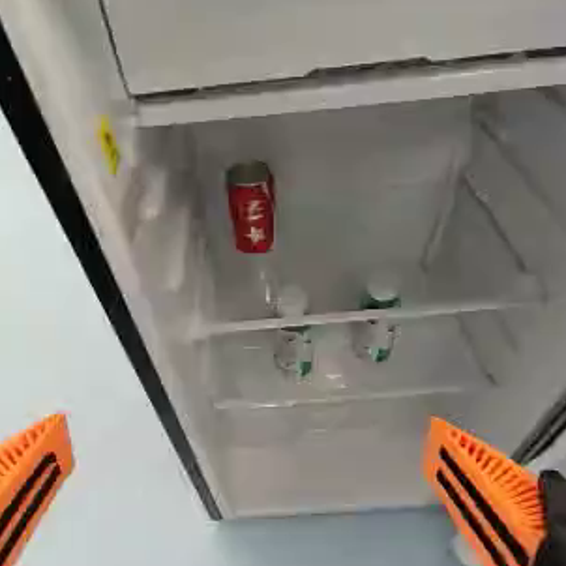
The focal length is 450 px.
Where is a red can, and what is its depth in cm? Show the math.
Location: (253, 208)
Endpoints: (250, 162), (250, 253)
Size in the image = 253 − 162 = 91 px
True size ≈ 11.1 cm
Depth = focal length × true size ÷ size in the image = 450 × 11.1 ÷ 91 = 54.9 cm
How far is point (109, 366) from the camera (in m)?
0.964
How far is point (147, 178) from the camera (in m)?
0.387
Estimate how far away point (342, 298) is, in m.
0.790
